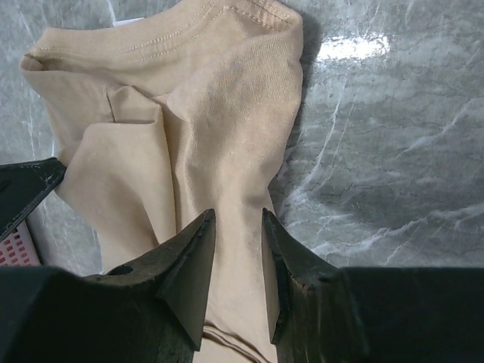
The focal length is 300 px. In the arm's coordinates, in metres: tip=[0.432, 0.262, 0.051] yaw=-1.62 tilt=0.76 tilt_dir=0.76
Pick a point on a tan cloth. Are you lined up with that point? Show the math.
Tan cloth: pixel (172, 106)
Spot straight below the gripper: (260, 201)
Offset right in the image ~ -0.050 m
Offset up in the image ~ 0.050 m
Image right, in the arm's axes = (cos(yaw), sin(yaw)) = (cos(-1.62), sin(-1.62)) = (-0.049, -0.999)
Image up, in the arm's axes = (-sin(yaw), cos(yaw)) = (0.999, -0.049)
Move = offset right * image right + offset up * image up = -0.050 * (-0.049, -0.999) + 0.050 * (0.999, -0.049) = (0.052, 0.048) m
Target = tip + move = (0.432, 0.262) + (0.052, 0.048) = (0.484, 0.310) m
Distance to move = sqrt(0.052**2 + 0.048**2) = 0.071 m
Lined up (within 0.02 m)? 0.071 >= 0.02, so no
